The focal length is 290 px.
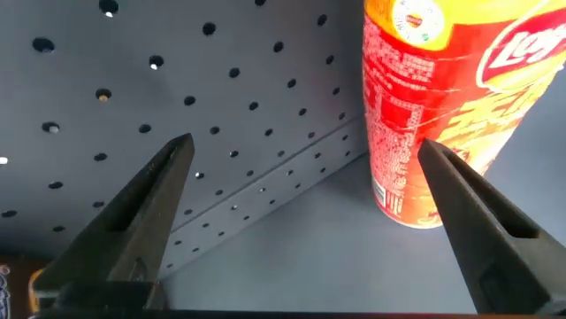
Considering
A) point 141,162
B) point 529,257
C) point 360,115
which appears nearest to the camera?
point 529,257

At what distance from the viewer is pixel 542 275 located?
0.068 metres

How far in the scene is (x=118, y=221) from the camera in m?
0.081

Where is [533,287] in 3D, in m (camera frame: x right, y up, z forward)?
(0.059, -0.029, 0.068)

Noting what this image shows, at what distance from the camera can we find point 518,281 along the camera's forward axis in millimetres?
72

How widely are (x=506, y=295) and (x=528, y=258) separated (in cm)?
1.2

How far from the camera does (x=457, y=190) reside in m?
0.098

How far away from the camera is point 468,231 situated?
93 mm

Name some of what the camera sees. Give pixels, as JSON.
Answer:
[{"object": "back can", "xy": [442, 97]}]

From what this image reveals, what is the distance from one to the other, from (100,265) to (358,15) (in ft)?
0.494

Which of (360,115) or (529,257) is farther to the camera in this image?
(360,115)

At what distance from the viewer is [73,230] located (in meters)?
0.162

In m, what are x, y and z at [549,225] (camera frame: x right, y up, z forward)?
(0.181, -0.042, 0.196)

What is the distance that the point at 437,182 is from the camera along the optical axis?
0.367 feet

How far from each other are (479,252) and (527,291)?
0.018 meters

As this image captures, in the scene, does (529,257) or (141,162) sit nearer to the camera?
(529,257)

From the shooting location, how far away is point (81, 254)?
7.0 centimetres
